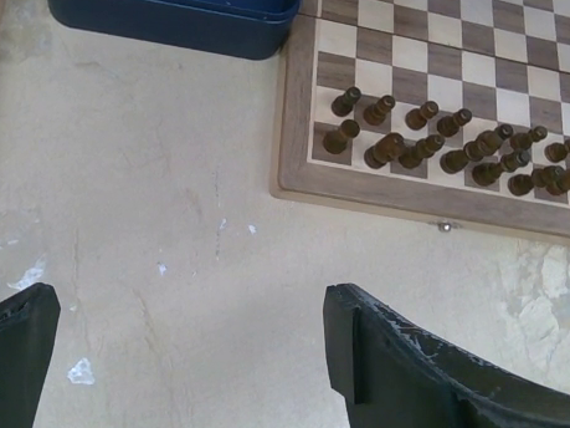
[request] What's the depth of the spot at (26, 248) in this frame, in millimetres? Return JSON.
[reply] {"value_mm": 341}
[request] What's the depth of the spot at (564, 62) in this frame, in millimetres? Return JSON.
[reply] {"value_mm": 484}
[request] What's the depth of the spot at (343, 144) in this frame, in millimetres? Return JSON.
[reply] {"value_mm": 392}
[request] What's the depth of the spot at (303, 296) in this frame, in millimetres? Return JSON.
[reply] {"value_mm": 391}
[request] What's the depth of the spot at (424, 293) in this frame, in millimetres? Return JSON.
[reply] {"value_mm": 420}
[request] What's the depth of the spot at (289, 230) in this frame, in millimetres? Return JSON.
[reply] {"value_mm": 400}
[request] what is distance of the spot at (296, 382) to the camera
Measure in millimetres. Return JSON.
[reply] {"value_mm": 374}
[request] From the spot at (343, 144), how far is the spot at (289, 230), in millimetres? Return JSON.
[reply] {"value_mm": 73}
